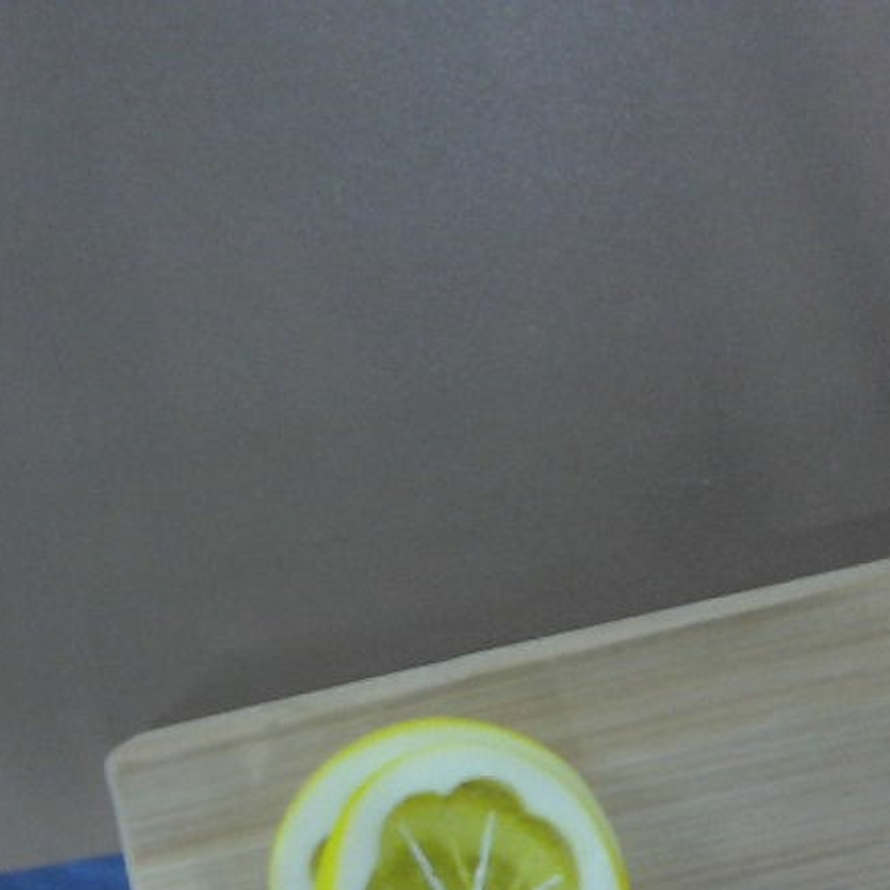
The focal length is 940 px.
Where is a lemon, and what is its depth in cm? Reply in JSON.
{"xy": [470, 866], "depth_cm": 13.3}
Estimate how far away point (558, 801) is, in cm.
13.5
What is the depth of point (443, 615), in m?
0.183
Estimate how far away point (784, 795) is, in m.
0.159
